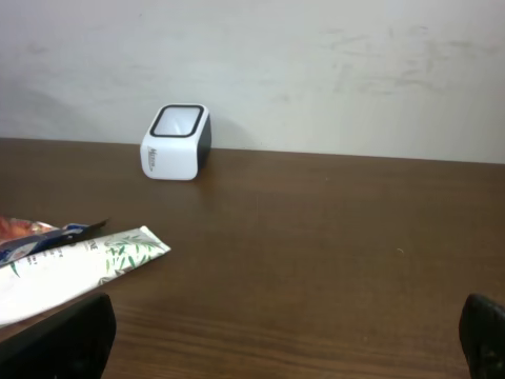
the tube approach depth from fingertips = 168 mm
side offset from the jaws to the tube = left 214 mm
